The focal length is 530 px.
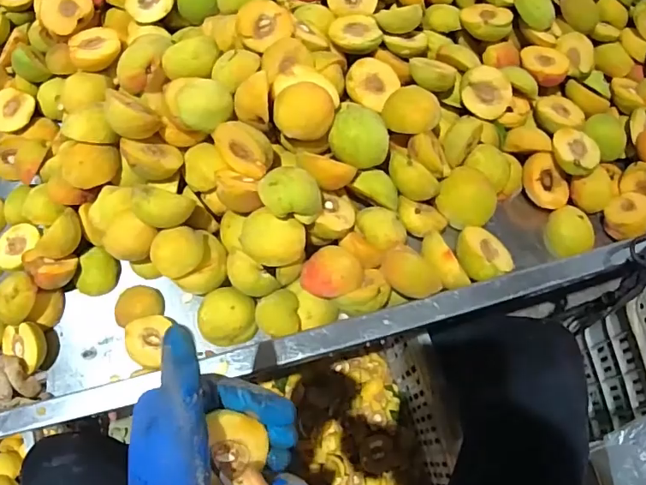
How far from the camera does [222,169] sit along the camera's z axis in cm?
53.2

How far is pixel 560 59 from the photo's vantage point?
618 mm

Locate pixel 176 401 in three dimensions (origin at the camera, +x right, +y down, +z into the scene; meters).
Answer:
(-0.078, 0.085, 0.266)

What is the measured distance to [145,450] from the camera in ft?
0.87

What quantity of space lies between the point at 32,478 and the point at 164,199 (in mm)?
286

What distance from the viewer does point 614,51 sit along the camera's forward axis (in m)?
0.74

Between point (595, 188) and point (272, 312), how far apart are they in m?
0.43

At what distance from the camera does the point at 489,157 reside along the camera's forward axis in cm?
58.9

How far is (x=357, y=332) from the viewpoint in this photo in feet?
1.61

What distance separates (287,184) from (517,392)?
0.28 metres

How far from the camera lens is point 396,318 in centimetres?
50.1

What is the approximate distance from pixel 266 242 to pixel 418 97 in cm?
22.8

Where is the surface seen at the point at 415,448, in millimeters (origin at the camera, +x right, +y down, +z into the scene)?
(159, 326, 805)

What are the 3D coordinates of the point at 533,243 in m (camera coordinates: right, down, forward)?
(0.256, -0.007, 0.605)

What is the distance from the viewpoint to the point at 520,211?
640 millimetres

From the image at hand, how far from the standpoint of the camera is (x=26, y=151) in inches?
22.14
